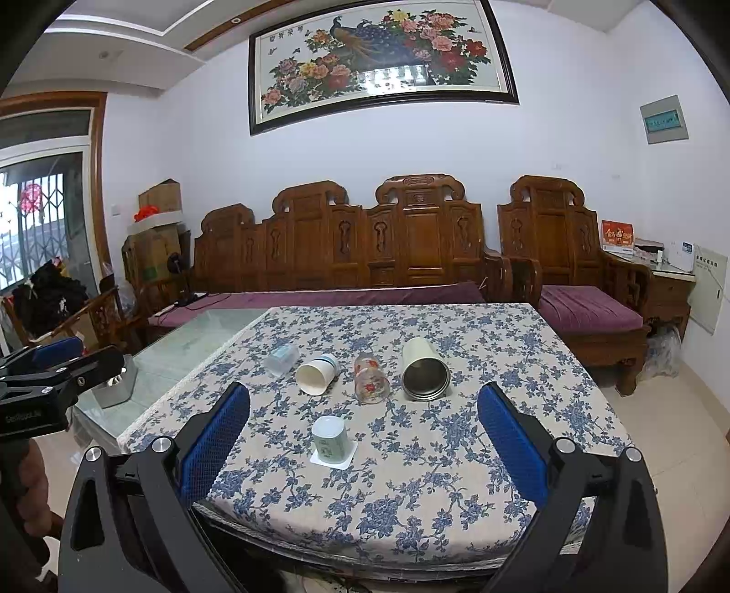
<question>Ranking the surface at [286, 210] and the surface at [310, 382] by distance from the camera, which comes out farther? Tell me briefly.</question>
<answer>The surface at [286, 210] is further away.</answer>
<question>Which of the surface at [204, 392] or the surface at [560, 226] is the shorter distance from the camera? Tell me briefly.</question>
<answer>I'd say the surface at [204, 392].</answer>
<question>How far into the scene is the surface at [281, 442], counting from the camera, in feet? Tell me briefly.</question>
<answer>1.4 ft or so.</answer>
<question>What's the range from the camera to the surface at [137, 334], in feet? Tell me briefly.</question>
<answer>Looks like 5.2 ft.</answer>
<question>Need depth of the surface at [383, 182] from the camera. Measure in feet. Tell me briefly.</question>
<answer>Its depth is about 5.2 ft.</answer>
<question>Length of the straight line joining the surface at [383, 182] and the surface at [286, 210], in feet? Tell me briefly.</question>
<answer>Close to 2.2 ft.</answer>
